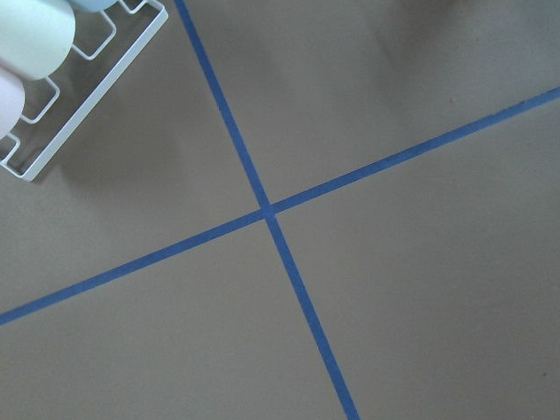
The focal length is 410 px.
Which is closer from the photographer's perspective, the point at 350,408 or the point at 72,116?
the point at 350,408

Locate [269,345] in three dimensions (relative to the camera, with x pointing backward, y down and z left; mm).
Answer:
(-363, 119, 9)

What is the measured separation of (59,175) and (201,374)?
23.8cm

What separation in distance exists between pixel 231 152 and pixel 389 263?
0.18m

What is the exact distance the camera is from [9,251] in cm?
39.7

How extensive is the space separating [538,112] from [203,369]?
0.39m

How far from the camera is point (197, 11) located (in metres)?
0.44

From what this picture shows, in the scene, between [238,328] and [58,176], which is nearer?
[238,328]

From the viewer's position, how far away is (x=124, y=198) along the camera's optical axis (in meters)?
0.40

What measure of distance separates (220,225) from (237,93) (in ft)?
0.45

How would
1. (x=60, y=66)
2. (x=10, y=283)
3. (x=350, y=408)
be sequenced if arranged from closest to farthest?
(x=350, y=408), (x=10, y=283), (x=60, y=66)

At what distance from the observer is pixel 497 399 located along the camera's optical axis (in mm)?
342

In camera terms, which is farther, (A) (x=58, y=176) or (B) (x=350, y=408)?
(A) (x=58, y=176)

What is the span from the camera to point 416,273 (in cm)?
36.8

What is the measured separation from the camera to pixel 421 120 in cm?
39.8

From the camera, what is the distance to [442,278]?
0.36 m

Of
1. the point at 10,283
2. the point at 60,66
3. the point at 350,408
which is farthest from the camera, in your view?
the point at 60,66

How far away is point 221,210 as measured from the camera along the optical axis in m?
0.39

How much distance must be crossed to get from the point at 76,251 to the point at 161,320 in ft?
0.35

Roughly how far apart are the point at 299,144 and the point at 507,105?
203 mm

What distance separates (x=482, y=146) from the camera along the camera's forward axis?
1.275 ft

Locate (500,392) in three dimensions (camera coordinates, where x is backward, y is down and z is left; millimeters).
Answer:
(-342, 153, -184)

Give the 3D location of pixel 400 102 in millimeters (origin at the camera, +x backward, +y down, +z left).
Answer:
(-404, -105, -118)
